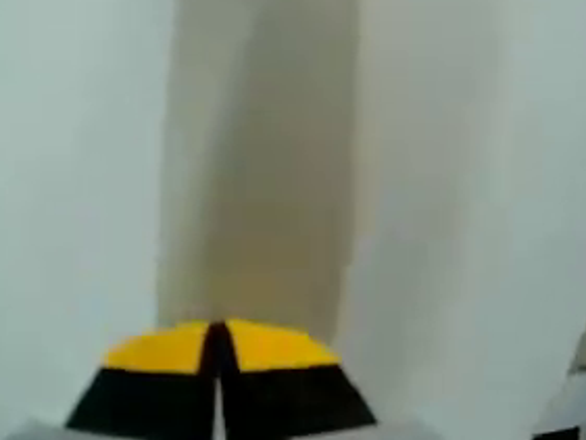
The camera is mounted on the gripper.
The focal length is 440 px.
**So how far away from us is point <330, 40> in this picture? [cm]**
14.4 centimeters

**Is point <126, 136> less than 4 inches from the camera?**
nope

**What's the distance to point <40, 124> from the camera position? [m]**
0.145 meters

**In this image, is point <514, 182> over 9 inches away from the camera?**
nope

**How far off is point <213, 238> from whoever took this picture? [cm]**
15.3 centimeters

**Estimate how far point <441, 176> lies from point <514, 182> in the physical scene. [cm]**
3.3 centimeters

